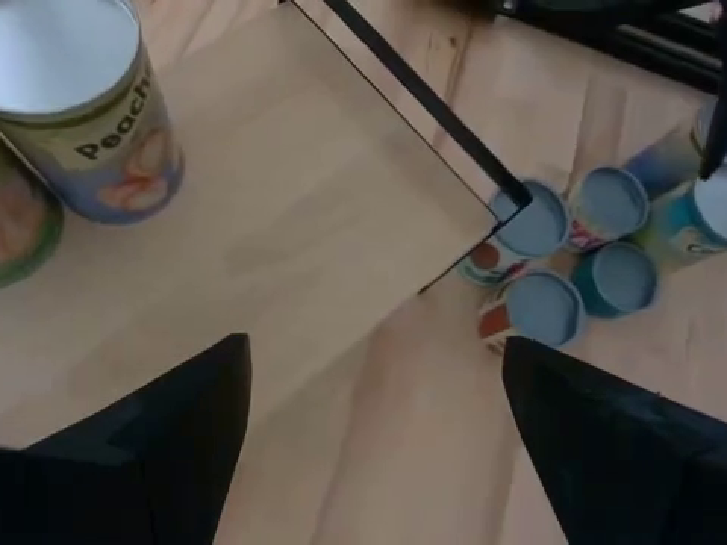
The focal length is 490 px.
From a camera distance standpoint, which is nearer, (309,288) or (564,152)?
(309,288)

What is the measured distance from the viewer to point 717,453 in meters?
0.061

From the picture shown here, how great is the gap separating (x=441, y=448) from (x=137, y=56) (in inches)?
13.34

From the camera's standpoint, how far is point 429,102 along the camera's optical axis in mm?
268

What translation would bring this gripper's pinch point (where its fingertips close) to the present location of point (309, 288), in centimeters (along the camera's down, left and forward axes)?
(-1.2, 3.4, 14.8)

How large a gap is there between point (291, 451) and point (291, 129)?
23.5 cm

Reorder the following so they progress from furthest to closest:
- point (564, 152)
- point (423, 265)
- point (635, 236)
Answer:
point (564, 152)
point (635, 236)
point (423, 265)

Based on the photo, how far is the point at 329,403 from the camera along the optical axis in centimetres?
38.4

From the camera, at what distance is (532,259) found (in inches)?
14.66

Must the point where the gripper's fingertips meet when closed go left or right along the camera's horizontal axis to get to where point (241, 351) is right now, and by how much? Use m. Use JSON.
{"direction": "left", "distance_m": 0.029}

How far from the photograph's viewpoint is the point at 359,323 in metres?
0.257

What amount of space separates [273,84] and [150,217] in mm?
108

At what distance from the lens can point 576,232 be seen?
441 mm

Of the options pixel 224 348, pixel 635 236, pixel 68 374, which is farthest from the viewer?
pixel 635 236

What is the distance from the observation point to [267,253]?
0.259 meters

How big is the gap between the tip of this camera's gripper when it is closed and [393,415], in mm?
297

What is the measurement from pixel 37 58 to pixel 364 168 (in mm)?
165

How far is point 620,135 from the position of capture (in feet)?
1.708

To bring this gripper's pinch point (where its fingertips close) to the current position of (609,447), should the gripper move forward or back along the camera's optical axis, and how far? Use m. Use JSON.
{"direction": "back", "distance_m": 0.035}

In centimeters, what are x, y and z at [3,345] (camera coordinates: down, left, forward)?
(3.5, 17.0, 22.2)

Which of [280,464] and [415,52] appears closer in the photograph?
[280,464]

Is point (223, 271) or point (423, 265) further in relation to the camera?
point (423, 265)

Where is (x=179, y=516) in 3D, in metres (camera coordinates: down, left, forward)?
(0.034, 0.026, 0.067)

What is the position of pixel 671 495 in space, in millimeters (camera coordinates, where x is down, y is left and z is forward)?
(28, -39, 63)

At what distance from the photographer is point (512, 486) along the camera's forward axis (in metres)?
0.391

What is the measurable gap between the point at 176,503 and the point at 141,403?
1.5 centimetres

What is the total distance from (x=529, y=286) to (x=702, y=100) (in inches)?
14.04
